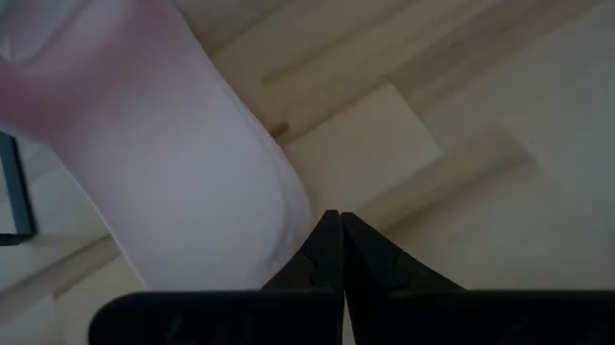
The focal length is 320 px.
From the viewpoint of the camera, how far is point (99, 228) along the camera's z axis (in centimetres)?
16.4

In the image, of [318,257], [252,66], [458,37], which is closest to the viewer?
[318,257]

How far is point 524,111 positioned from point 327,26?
0.098 metres

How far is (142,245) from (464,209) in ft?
0.479

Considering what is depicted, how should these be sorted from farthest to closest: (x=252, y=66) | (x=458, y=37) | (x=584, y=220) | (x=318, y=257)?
1. (x=252, y=66)
2. (x=458, y=37)
3. (x=584, y=220)
4. (x=318, y=257)

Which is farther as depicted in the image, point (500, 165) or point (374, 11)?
point (374, 11)

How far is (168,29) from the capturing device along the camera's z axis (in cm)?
16.9

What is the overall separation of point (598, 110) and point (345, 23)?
0.373 feet

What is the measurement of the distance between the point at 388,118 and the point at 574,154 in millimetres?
73

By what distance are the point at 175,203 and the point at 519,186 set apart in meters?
0.150

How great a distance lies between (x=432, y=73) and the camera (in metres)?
0.142

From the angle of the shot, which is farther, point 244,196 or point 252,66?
point 252,66

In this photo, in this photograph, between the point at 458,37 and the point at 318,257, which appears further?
the point at 458,37

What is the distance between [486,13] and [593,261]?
111 mm

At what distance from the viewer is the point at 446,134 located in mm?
135

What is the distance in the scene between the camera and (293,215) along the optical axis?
138mm

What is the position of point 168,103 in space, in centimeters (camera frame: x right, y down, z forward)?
(-7.0, -3.5, 16.0)

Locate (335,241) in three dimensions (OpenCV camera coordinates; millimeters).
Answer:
(7, 18, 81)

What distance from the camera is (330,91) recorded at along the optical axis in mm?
152

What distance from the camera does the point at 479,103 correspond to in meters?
0.134

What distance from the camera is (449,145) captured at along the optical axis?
133 millimetres

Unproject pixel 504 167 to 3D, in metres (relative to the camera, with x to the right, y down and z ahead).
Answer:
(0.079, -0.002, 0.126)

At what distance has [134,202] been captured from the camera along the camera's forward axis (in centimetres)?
15.6
